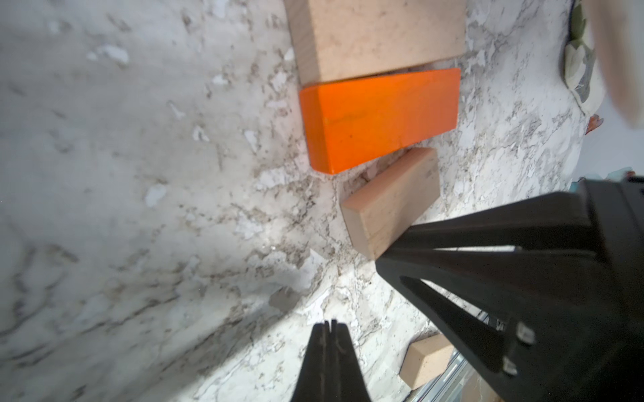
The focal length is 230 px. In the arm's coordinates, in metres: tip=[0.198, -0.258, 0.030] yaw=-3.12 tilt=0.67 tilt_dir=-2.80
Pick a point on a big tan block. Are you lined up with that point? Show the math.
Big tan block: at (377, 35)
Going straight down, the gripper lands at: (302, 308)
Offset right in the image ≈ 0.023 m
Offset up in the image ≈ 0.107 m
Image right, in the arm's axes = (cos(yaw), sin(yaw)) = (cos(-3.12), sin(-3.12)) = (-1.000, -0.022)
Image up, in the arm's axes = (-sin(yaw), cos(yaw)) = (0.022, -1.000)
Move = offset right × image right + offset up × image up = 0.023 × (-1.000, -0.022) + 0.107 × (0.022, -1.000) = (-0.021, -0.108) m
Target = tip + move = (0.198, -0.258) + (-0.021, -0.108) = (0.177, -0.366) m
Distance to move = √((-0.021)² + (-0.108)²) = 0.110 m
Lined up (within 0.02 m)? 0.110 ≥ 0.02, so no
